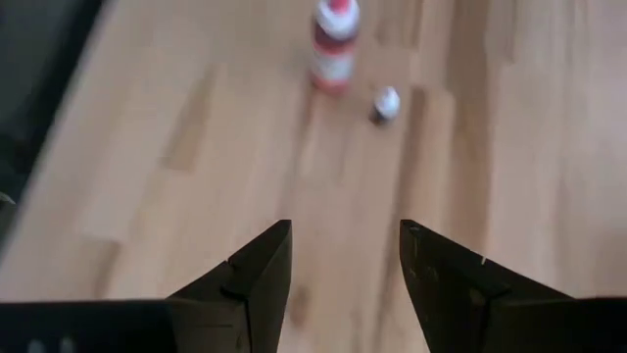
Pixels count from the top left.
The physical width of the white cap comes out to 20 mm.
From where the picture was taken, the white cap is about 263 mm away.
